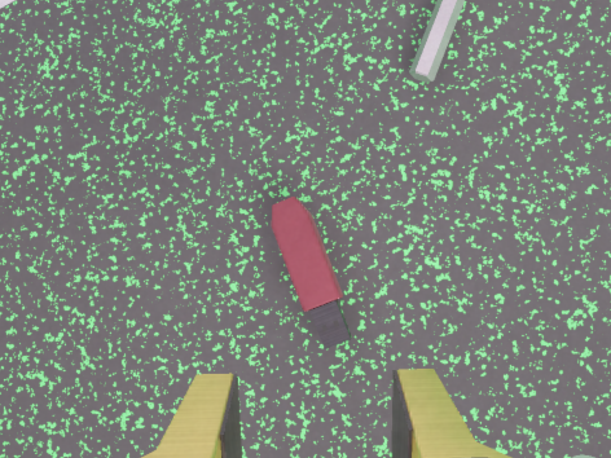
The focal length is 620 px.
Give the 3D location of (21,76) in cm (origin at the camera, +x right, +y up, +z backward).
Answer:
(-9.4, 5.0, -20.9)

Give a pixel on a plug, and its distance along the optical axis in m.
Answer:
[310,269], 0.177 m

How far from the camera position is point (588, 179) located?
0.176m

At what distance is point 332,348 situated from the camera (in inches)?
7.26

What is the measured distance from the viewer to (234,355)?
0.189 metres

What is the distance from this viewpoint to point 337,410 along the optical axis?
0.183m

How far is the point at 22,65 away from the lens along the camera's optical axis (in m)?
0.210

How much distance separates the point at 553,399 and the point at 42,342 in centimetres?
15.6

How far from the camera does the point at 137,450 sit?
7.56 inches

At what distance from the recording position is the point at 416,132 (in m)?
0.186

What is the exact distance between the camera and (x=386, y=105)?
0.616 ft

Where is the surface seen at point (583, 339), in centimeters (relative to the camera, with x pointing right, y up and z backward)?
(7.8, -3.1, -17.3)
